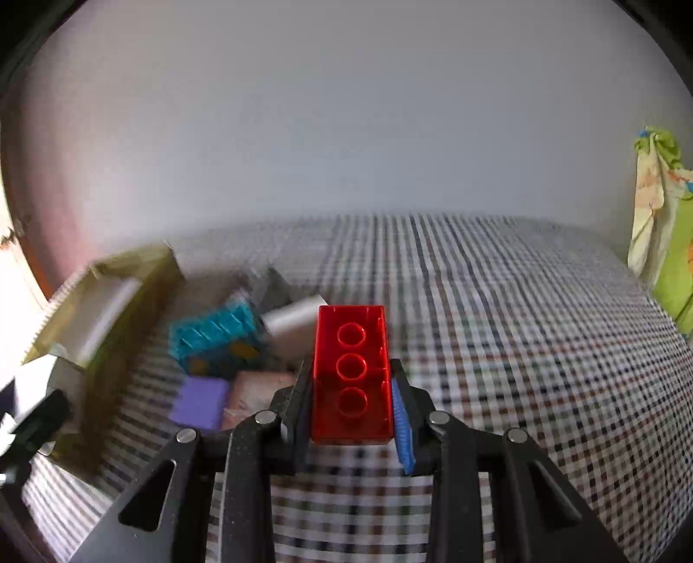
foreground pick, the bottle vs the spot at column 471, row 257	not visible
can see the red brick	YES
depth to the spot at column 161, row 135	0.311 metres
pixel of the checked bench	column 520, row 347
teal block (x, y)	column 217, row 334
